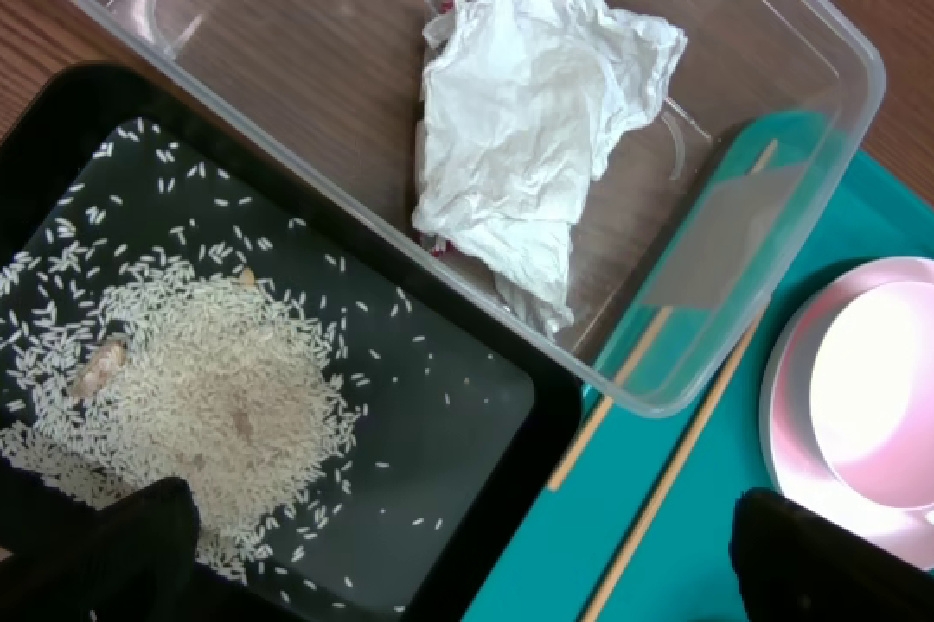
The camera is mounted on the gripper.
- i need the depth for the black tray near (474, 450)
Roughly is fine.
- 29 centimetres
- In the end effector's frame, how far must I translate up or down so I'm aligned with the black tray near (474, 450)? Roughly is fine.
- down by 12 centimetres
